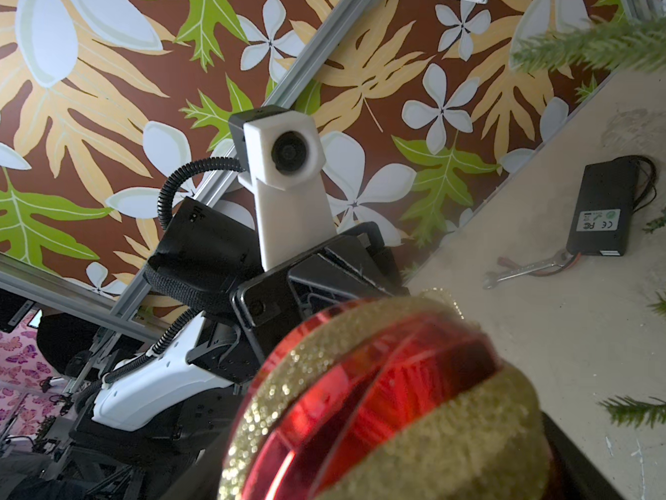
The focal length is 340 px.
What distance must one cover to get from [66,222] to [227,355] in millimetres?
471

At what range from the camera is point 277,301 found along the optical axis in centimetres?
19.5

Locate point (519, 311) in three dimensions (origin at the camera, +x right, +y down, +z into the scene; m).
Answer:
(0.284, 0.088, 0.475)

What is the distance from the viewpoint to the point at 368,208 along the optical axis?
2.198 feet

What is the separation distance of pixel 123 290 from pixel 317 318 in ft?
2.350

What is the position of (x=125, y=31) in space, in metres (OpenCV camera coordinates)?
(-0.269, -0.271, 0.490)

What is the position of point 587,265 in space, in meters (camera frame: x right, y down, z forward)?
(0.357, 0.021, 0.421)

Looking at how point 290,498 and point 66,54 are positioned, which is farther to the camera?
point 66,54

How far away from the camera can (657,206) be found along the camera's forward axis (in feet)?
1.250

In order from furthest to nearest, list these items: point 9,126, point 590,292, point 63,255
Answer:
1. point 63,255
2. point 9,126
3. point 590,292

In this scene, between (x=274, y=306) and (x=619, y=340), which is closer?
(x=274, y=306)

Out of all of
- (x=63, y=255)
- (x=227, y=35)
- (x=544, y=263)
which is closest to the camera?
(x=544, y=263)

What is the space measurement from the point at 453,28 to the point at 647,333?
49.7 centimetres

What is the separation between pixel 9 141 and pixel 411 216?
63.6 centimetres

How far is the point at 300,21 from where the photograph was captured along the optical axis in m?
0.500

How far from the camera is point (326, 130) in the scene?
584mm

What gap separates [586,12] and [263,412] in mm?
783

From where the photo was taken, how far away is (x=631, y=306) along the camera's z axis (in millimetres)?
358

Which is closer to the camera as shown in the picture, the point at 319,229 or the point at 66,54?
the point at 319,229

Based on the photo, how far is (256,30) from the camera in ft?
1.648

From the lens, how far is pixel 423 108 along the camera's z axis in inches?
22.94

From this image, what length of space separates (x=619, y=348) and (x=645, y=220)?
6.58 inches

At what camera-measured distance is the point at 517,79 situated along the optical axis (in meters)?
0.575
